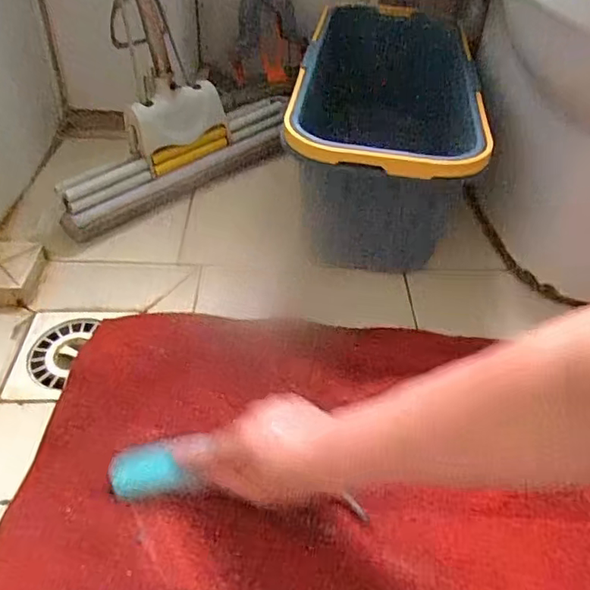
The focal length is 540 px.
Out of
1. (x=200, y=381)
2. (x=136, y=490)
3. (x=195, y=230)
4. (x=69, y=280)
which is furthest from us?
(x=195, y=230)

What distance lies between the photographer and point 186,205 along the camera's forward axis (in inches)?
31.83

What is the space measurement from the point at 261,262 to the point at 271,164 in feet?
0.553

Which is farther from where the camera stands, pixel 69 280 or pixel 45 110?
pixel 45 110

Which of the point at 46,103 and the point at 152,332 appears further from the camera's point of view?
the point at 46,103

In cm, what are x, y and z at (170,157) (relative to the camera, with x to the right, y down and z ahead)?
(-17.4, -19.7, 74.9)

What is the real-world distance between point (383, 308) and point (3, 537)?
68.0 centimetres

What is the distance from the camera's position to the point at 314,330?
0.622m

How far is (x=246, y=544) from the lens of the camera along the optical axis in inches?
18.94

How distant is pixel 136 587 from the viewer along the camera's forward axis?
46.2 cm

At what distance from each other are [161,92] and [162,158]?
0.295 feet

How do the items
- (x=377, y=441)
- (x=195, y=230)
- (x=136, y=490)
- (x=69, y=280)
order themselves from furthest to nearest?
(x=195, y=230) → (x=69, y=280) → (x=136, y=490) → (x=377, y=441)

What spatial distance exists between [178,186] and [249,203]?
141 millimetres

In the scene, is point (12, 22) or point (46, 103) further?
point (46, 103)

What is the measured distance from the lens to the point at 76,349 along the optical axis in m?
0.623

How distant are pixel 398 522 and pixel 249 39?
85.1cm

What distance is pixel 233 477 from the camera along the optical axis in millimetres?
464

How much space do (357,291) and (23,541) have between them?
64.3 centimetres

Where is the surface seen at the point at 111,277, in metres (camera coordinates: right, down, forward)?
(-0.238, -0.028, 0.725)

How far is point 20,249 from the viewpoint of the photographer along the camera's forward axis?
2.250ft

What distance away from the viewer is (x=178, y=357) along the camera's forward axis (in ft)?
1.986

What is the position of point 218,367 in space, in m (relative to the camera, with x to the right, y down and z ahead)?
(-0.080, 0.071, 0.596)

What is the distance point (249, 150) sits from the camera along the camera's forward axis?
2.740ft
